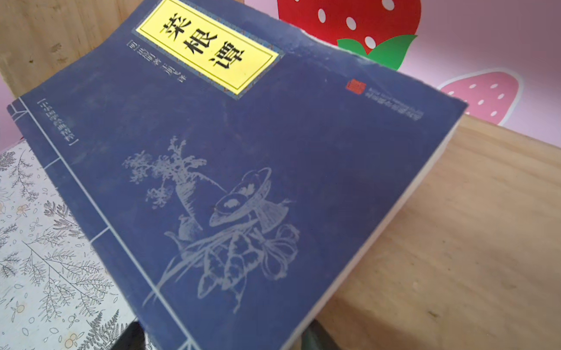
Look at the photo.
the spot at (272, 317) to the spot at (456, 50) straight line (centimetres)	34.7
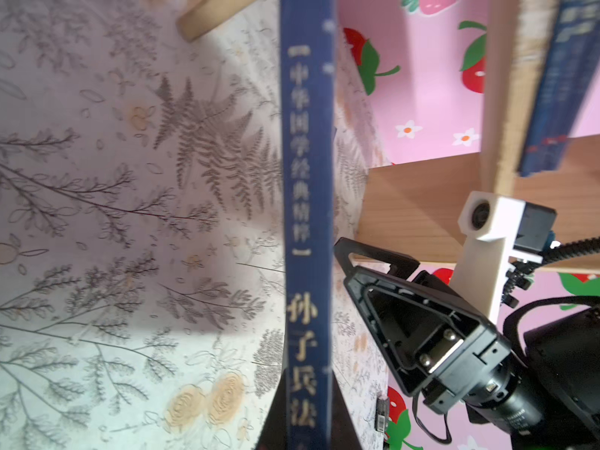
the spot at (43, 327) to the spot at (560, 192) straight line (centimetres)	55.1
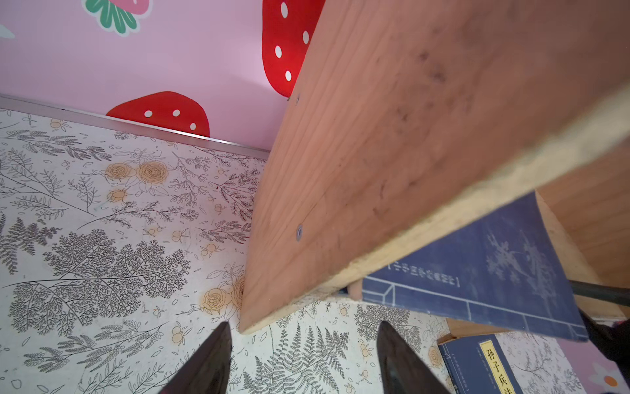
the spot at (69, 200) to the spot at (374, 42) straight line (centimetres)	37.8
